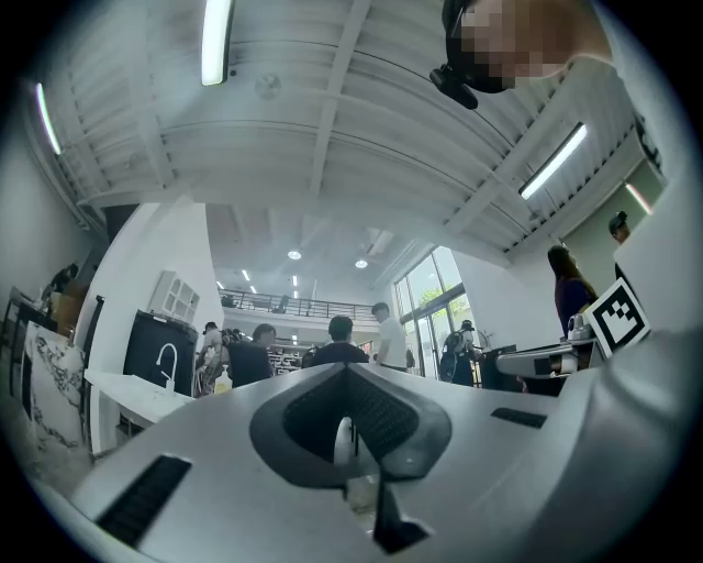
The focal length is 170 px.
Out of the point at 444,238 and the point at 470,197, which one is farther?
the point at 444,238

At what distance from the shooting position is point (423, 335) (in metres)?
5.358

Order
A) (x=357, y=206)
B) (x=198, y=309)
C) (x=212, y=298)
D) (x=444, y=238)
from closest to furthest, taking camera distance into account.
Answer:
(x=357, y=206) → (x=444, y=238) → (x=198, y=309) → (x=212, y=298)

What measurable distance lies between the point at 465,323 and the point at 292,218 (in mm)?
5669

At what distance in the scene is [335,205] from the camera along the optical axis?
1.703m

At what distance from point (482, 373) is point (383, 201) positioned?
10.451 ft

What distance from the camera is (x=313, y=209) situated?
164.4cm

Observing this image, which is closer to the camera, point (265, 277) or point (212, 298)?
point (212, 298)

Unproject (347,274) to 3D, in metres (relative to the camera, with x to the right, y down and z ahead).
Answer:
(-0.065, -0.338, 7.551)

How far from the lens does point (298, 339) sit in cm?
677.6

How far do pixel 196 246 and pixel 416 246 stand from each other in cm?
617.4

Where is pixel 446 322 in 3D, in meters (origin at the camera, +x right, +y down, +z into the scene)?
(2.960, 1.248, 4.520)

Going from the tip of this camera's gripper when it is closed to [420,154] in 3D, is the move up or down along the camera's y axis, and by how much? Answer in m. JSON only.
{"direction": "up", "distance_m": 1.314}

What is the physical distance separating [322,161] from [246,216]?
17.319ft

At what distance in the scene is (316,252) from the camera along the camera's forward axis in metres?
6.601

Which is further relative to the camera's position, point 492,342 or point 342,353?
point 492,342

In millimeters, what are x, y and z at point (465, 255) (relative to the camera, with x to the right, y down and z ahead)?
(3045, -684, 3788)

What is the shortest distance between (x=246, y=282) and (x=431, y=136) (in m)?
7.737

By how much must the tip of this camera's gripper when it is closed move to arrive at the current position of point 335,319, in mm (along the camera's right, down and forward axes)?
(-136, 307, 1438)

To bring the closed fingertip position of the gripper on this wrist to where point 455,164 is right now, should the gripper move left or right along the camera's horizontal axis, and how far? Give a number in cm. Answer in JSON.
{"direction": "right", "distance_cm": 112.0}

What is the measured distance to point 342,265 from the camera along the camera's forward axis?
7254mm

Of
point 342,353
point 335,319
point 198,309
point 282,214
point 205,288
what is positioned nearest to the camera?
point 342,353

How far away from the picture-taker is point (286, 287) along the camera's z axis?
711.6 cm

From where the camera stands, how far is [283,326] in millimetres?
6215

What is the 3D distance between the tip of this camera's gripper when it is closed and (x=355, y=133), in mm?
1741

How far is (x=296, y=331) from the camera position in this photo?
257.57 inches

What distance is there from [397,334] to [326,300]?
18.535ft
